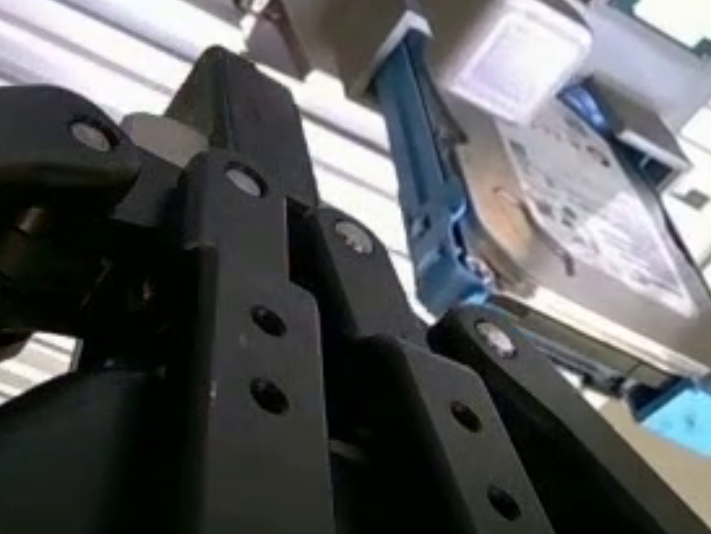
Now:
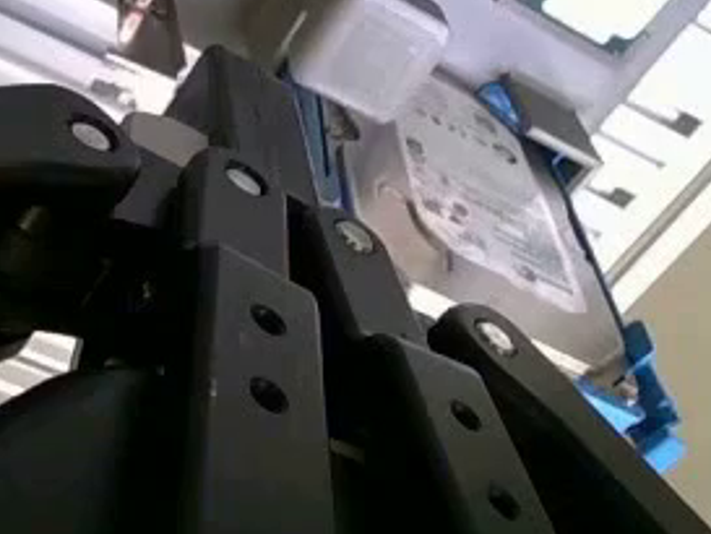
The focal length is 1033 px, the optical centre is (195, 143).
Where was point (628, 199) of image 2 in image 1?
[704, 201]
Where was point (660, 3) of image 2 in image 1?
out of view
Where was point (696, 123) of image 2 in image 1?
out of view
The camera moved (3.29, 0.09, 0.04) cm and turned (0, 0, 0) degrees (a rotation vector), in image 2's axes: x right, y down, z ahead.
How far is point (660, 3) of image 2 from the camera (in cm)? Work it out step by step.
In image 1: out of view, so can't triangulate
Depth by eye ≈ 35.6 cm
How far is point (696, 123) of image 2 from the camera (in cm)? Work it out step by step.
In image 1: out of view, so can't triangulate
Depth by eye ≈ 40.6 cm
